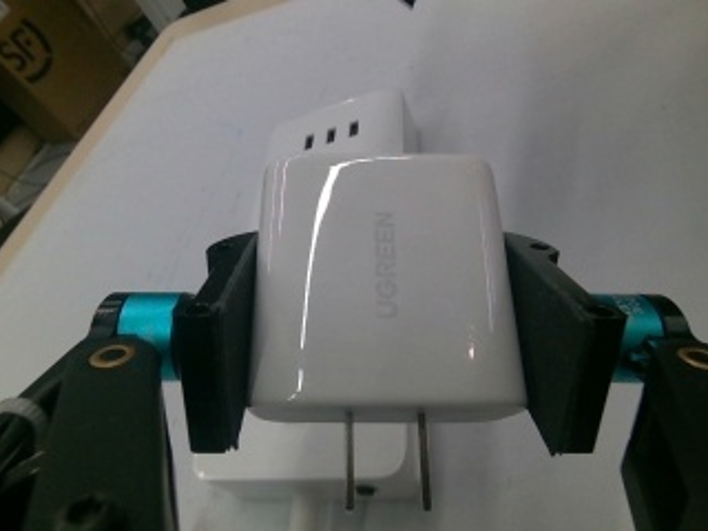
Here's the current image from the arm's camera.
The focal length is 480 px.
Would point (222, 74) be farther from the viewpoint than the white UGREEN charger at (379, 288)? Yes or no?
yes
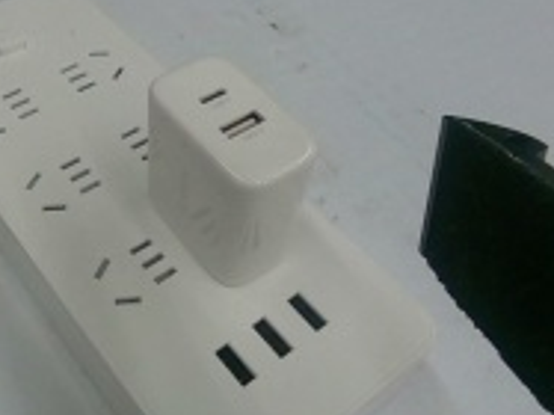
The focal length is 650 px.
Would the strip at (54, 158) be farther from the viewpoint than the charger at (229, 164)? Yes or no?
yes
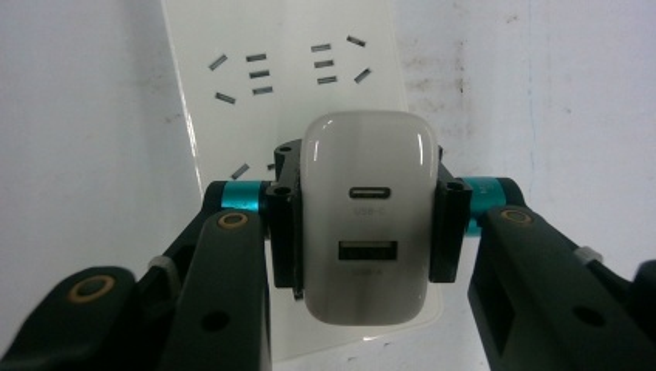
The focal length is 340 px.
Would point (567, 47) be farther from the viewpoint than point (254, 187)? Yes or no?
yes
